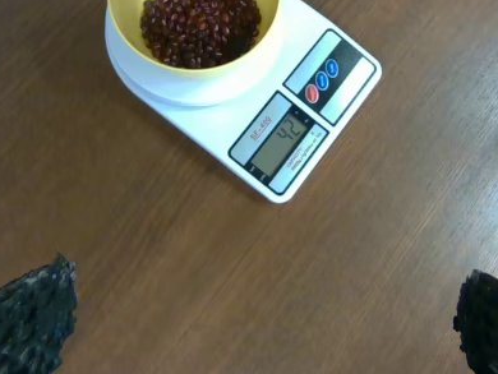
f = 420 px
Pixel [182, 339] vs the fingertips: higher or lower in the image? Lower.
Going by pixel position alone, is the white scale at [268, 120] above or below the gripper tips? Above.
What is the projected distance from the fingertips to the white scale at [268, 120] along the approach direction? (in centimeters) About 24.1 centimeters.
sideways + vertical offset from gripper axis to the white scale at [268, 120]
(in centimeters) Left: 0.4 centimeters, then down: 5.8 centimeters.
